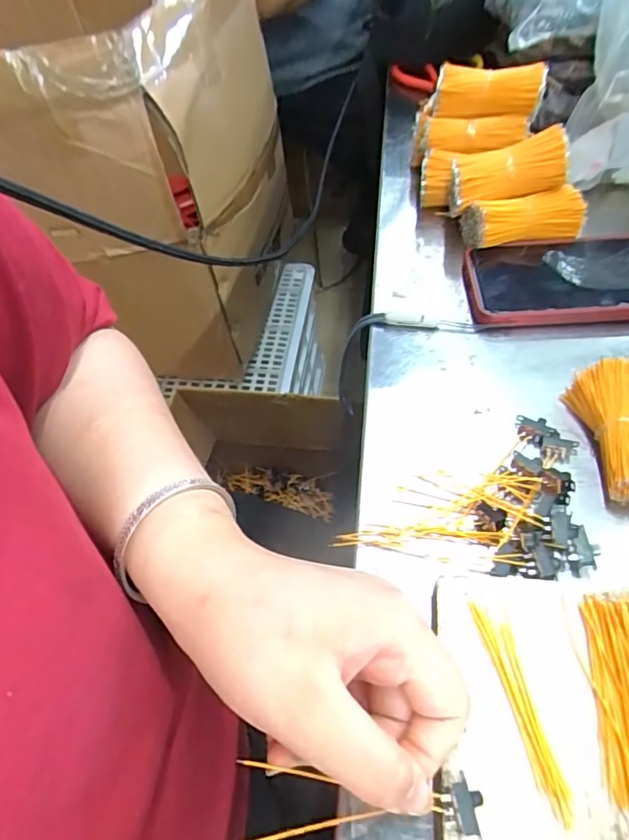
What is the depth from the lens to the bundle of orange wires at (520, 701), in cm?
21.7
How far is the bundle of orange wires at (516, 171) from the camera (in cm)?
40.0
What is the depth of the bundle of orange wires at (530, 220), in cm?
40.3
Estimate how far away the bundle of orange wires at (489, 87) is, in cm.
43.1
